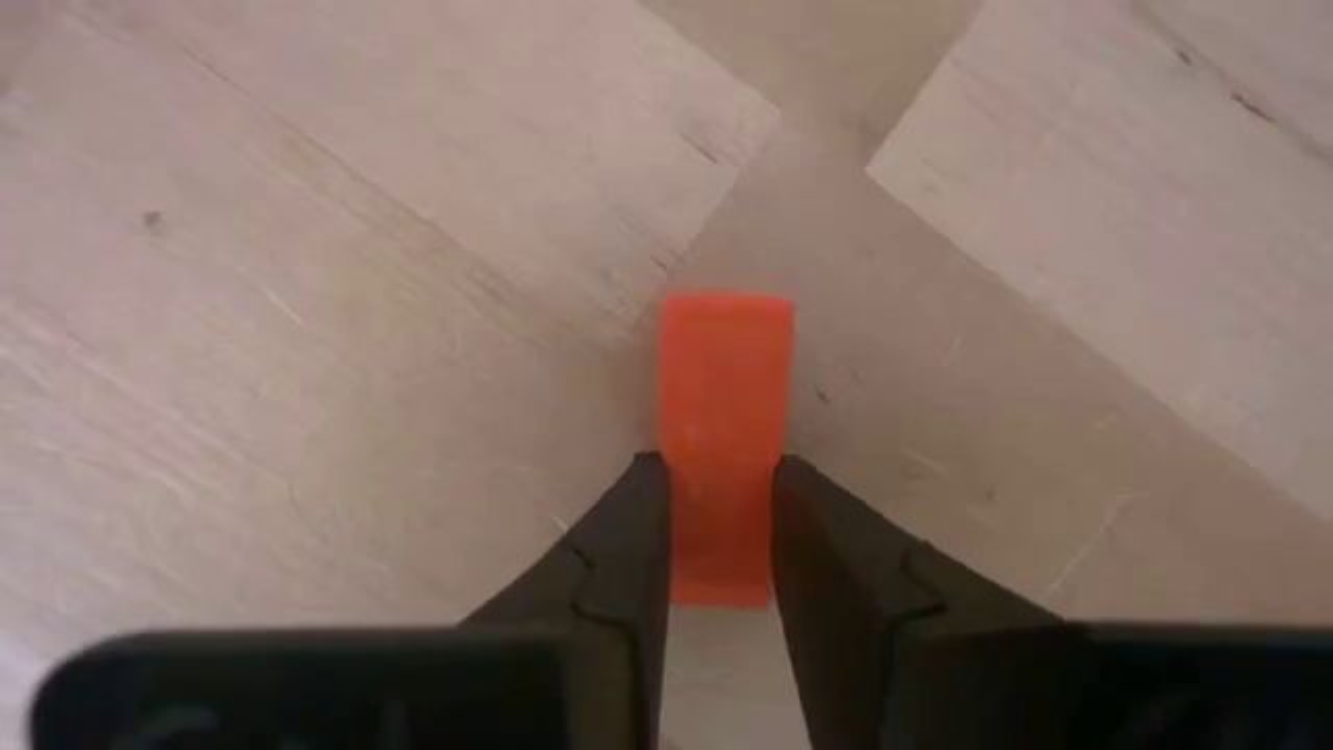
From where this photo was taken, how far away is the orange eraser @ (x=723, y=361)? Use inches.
3.7 inches
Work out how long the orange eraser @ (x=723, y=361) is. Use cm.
4.4 centimeters
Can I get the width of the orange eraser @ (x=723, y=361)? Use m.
0.017 meters
